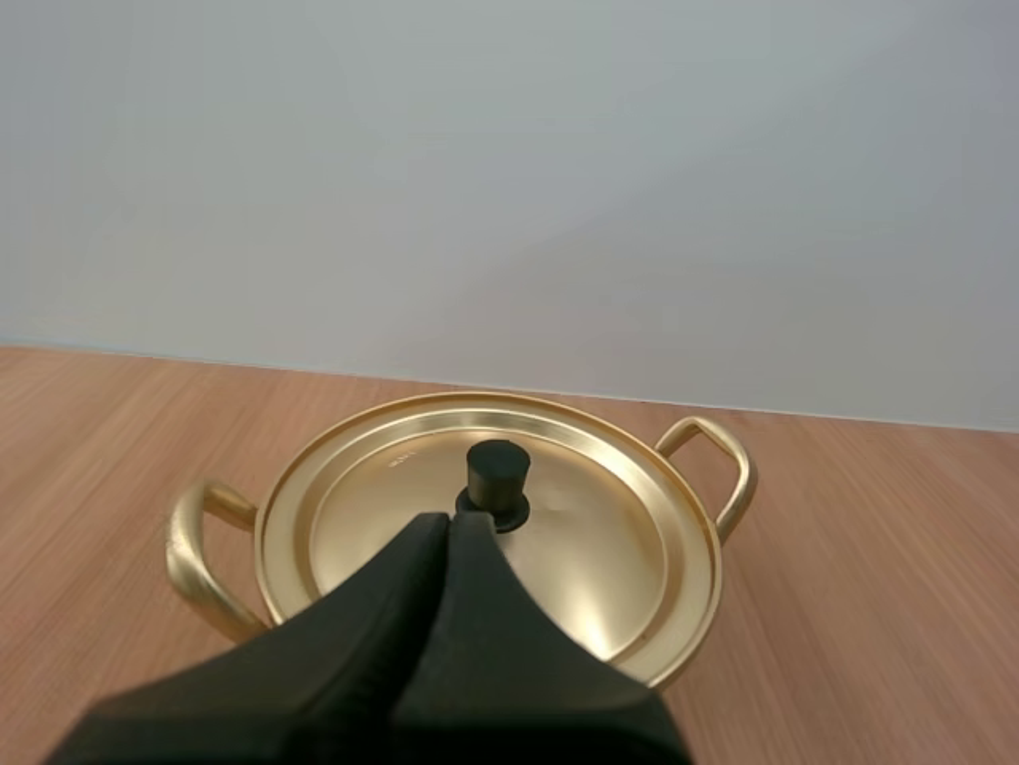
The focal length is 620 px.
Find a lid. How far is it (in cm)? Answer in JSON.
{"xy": [610, 549], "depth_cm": 23.0}
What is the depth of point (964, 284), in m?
0.41
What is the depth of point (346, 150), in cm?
35.7
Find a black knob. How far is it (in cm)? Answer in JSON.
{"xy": [497, 462], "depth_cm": 21.4}
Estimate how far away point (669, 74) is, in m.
0.34
